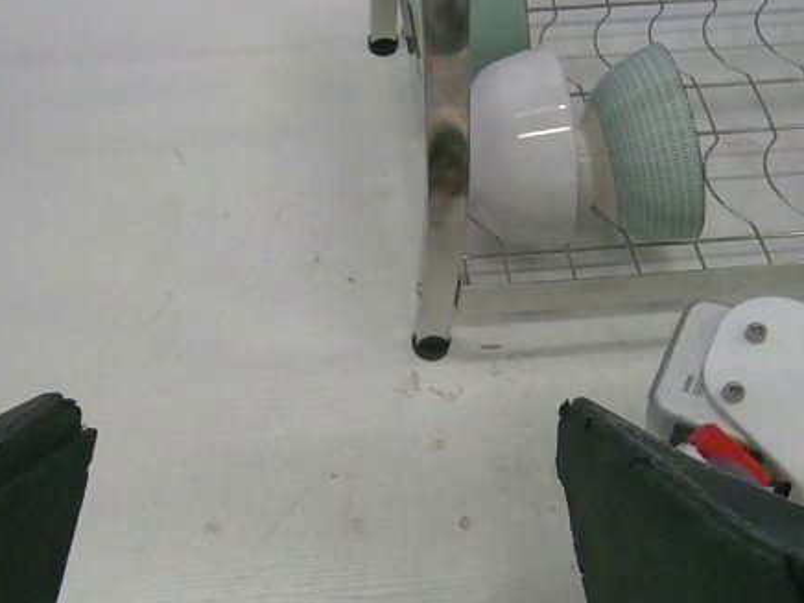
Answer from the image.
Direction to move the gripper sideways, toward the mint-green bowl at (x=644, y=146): right.
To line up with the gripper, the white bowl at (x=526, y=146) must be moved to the left in this image.
